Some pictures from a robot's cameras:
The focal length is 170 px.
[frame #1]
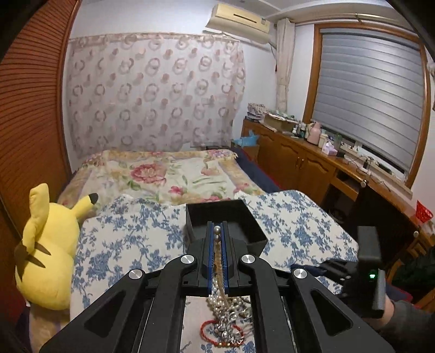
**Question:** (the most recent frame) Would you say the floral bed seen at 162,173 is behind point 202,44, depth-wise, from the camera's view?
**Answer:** no

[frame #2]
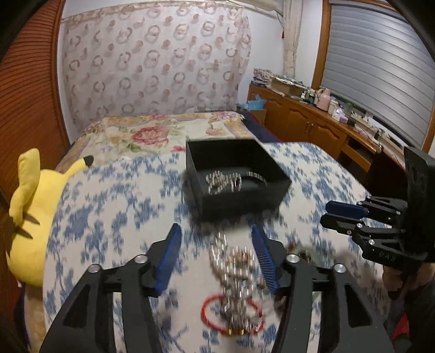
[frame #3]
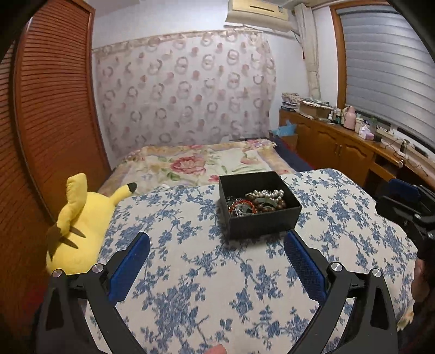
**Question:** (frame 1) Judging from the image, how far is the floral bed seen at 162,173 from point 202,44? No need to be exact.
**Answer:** 1.7 m

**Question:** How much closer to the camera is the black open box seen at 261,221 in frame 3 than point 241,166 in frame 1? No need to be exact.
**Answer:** 1.1 m

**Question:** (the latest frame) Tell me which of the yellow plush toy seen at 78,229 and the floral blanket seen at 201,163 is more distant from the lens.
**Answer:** the floral blanket

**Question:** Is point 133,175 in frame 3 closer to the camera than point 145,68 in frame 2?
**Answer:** yes

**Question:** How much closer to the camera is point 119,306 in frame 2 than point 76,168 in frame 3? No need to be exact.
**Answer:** 0.6 m

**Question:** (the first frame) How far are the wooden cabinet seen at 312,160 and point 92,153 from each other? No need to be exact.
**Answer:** 2.5 m

